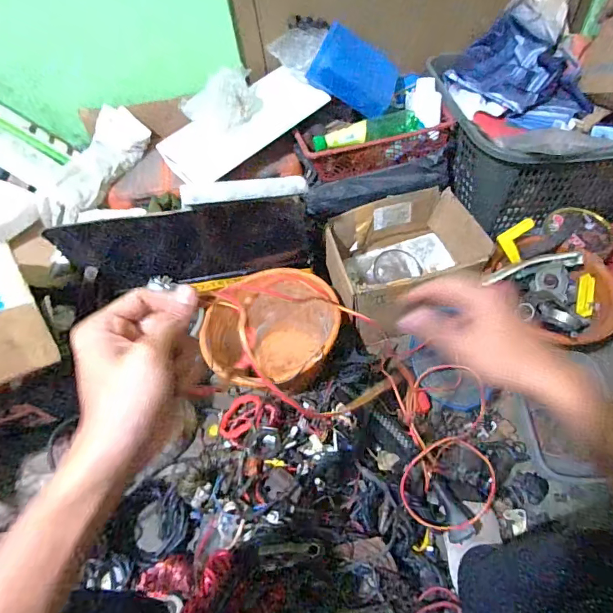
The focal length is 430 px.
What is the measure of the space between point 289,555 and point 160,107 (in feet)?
2.893

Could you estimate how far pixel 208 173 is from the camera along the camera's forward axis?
0.879 meters

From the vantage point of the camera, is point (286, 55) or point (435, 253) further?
point (435, 253)

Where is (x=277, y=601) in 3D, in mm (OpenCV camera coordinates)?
(-34, 398, 615)

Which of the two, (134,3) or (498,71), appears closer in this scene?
(134,3)

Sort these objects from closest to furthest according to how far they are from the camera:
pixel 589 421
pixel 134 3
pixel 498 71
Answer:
1. pixel 589 421
2. pixel 134 3
3. pixel 498 71

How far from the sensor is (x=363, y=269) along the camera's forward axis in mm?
977

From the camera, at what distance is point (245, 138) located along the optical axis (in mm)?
856

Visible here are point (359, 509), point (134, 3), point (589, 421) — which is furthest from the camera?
point (134, 3)

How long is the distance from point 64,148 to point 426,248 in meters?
0.800

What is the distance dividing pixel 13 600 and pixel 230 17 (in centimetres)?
94.8

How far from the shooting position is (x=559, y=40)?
0.891 metres

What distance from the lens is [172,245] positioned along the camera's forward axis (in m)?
0.809

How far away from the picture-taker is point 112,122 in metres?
0.959

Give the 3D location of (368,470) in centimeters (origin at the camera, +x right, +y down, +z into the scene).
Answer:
(11.0, 27.7, 73.7)

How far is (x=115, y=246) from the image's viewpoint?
78.8 cm

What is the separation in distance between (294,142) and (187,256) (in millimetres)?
329

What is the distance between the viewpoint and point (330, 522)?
69.1cm

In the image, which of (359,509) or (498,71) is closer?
(359,509)

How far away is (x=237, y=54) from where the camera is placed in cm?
90.7

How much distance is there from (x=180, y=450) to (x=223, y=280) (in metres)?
0.331

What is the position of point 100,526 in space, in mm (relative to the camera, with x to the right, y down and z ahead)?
(-125, 136, 295)

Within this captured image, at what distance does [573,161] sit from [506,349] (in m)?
0.671
